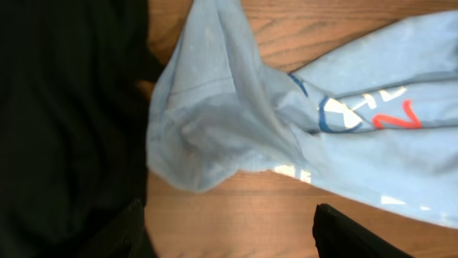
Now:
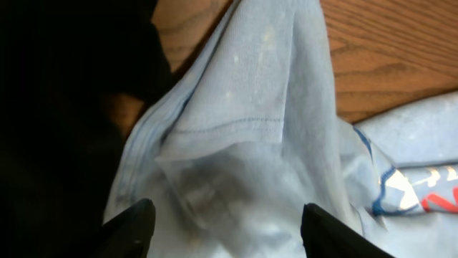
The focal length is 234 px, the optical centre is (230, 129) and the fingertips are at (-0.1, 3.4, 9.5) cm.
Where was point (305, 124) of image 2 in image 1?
[240, 77]
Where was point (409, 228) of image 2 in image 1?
[353, 140]
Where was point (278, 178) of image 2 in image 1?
[239, 114]
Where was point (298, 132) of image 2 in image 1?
[239, 83]
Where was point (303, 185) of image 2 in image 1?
[255, 117]
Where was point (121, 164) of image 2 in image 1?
[149, 119]
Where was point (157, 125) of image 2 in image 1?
[162, 93]
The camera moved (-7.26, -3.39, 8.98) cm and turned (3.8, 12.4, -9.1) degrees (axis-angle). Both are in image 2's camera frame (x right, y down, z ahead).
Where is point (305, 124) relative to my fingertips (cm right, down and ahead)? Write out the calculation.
Match in image 1: (240, 77)
Lens distortion: small
With the camera's turn undone = (240, 77) rotated by (-3.8, -12.4, 9.1) degrees = (196, 91)
Disparity in x = 196 − 305 = -109 px
Pixels from centre = 196 − 230 = -34 px
Depth = (focal length × move right − pixels from centre × move ahead) / disparity = (234 × (-7.26) − (-34) × 8.98) / (-109) = (-1698.84 − (-305.32)) / (-109) = -1393.52 / (-109) = 12.8 cm
Right of the camera = (x − centre x) × depth / focal length = (305 − 230) × 12.8 / 234 = 4.1 cm
Down from the camera = (y − centre y) × depth / focal length = (124 − 129) × 12.8 / 234 = -0.3 cm
From the fingertips = (right, down, depth) − fingertips = (4.1, -0.3, 12.8) − (-0.1, 3.4, 9.5) = (4.2, -3.7, 3.3) cm
Between the fingers? no
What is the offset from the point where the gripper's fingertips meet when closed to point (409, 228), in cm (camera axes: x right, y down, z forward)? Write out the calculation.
Match in image 1: (353, 140)
Lens distortion: small
With the camera's turn undone = (353, 140) rotated by (-3.8, -12.4, 9.1) degrees = (291, 168)
Disparity in x = 291 − 409 = -118 px
Pixels from centre = 291 − 230 = 61 px
Depth = (focal length × move right − pixels from centre × move ahead) / disparity = (234 × (-7.26) − 61 × 8.98) / (-118) = (-1698.84 − 547.78) / (-118) = -2246.62 / (-118) = 19.0 cm
Right of the camera ≈ 14.8 cm
Down from the camera ≈ 8.2 cm
From the fingertips = (right, down, depth) − fingertips = (14.8, 8.2, 19.0) − (-0.1, 3.4, 9.5) = (14.9, 4.8, 9.5) cm
Between the fingers? no
